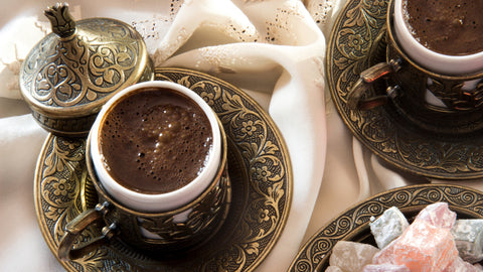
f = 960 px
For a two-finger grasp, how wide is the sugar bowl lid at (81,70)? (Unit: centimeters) 6.6 cm.
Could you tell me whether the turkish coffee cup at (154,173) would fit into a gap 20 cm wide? Yes.
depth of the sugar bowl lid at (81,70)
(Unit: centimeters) 49.1 cm.
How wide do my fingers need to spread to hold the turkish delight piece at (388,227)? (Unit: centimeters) 1.9 cm.
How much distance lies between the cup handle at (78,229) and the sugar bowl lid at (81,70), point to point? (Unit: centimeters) 9.0 cm.
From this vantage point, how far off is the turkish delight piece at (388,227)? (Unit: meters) 0.462 m.
